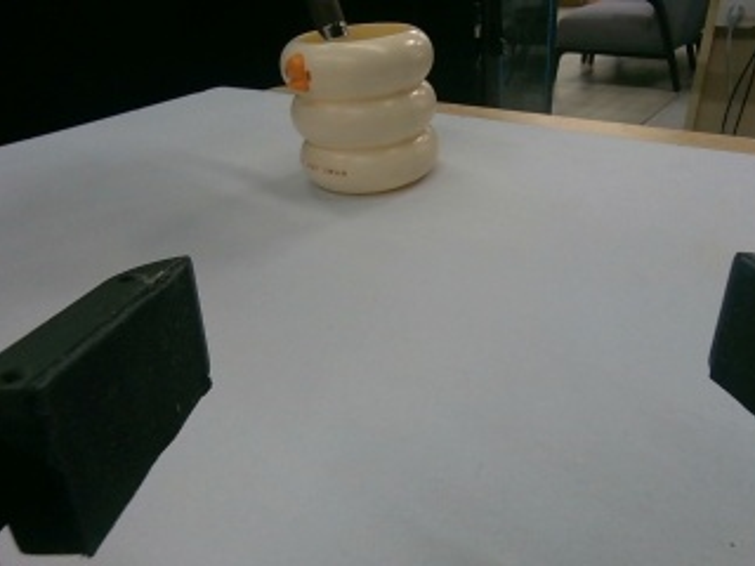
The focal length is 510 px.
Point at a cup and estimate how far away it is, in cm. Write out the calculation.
Pixel: (364, 97)
Endpoints: (291, 112), (434, 104)
Size in pixels = √((434 - 291)² + (112 - 104)²) = 143 px
Physical size ≈ 9.8 cm
Depth = focal length × physical size / size in pixels = 510 × 9.8 / 143 = 35.0 cm
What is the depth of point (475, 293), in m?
0.253
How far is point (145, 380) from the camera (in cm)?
7.2
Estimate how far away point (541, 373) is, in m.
0.204
